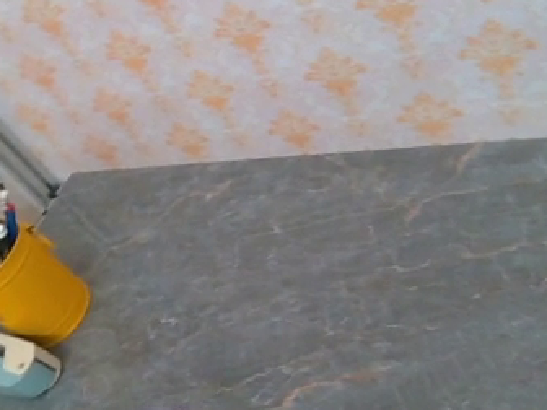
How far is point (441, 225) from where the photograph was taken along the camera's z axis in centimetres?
55.8

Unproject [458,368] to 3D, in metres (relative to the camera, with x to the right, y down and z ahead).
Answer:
(0.136, 0.121, 0.461)

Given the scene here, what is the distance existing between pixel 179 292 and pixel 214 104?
20.3cm

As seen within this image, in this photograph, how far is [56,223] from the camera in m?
0.824

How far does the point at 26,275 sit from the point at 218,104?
0.867ft

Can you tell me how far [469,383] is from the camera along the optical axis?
45.0 centimetres

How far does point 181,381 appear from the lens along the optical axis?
562 millimetres

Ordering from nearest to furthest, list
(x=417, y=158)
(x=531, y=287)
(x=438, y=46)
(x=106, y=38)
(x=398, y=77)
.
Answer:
(x=531, y=287) < (x=438, y=46) < (x=398, y=77) < (x=417, y=158) < (x=106, y=38)

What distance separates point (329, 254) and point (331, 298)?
0.050 metres

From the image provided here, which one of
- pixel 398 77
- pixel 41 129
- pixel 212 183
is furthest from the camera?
pixel 41 129

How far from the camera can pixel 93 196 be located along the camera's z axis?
0.829m

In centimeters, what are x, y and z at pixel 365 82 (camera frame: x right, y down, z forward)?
(8.4, -11.1, 59.9)

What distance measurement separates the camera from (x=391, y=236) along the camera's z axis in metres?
0.573

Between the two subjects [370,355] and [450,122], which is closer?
[370,355]

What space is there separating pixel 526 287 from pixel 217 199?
13.80 inches

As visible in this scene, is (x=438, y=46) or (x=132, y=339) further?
(x=132, y=339)

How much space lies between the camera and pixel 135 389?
57.8 centimetres

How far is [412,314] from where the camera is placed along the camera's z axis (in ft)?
1.669

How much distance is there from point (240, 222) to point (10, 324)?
260 millimetres

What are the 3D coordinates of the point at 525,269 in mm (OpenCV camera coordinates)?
(195, 50, 494)

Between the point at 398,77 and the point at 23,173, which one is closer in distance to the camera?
the point at 398,77

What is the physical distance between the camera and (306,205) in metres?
0.646

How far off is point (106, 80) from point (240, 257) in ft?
0.848
